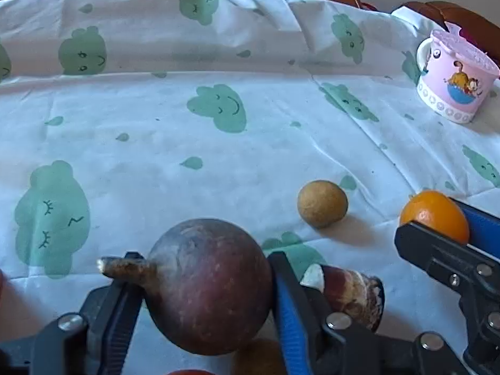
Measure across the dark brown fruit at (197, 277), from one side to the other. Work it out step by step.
Physical span ≈ 4.2 cm
Opposite edges: (153, 321), (244, 231)
Span in pixels = √((244 − 153)² + (321 − 231)²) = 128 px
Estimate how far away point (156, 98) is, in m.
0.243
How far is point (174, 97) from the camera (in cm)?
24.7
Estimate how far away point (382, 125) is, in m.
0.255
